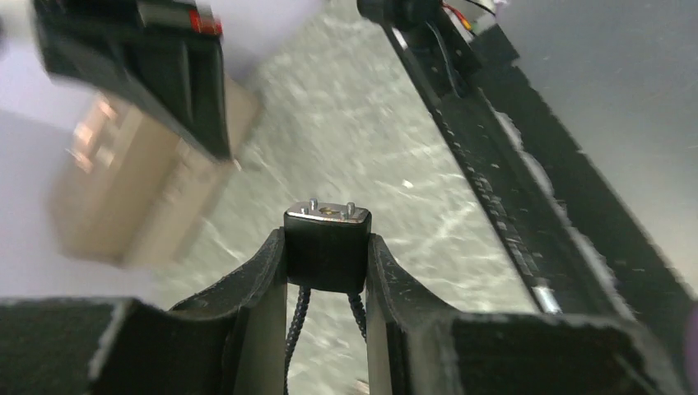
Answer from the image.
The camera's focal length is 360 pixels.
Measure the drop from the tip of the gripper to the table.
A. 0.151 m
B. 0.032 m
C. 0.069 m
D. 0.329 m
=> D. 0.329 m
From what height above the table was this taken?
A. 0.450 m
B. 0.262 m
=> A. 0.450 m
